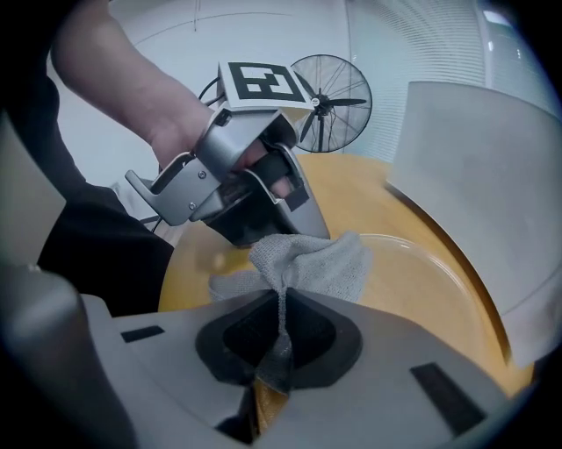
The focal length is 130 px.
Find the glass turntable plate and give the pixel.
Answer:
[429, 288]

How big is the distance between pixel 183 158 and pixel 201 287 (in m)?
0.124

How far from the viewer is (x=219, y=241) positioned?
17.0cm

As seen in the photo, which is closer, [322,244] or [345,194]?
[322,244]

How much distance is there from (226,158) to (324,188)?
25.6cm

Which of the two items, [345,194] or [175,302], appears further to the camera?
[345,194]

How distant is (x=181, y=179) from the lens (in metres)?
0.072

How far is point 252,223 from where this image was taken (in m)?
0.132

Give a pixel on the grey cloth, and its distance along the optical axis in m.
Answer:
(307, 262), 0.121 m

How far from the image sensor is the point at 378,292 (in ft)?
0.354

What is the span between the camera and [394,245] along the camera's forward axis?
0.143 m

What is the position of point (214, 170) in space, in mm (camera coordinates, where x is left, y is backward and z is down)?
(41, -73, -33)

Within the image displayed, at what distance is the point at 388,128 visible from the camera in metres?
0.645

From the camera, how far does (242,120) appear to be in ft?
0.211

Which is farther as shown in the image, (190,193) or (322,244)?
(322,244)

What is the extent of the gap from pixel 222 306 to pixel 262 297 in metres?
0.029

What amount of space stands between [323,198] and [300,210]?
0.548 feet

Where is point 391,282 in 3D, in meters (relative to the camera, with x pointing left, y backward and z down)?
(-0.117, -0.112, 0.062)

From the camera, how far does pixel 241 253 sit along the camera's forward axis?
0.155 m
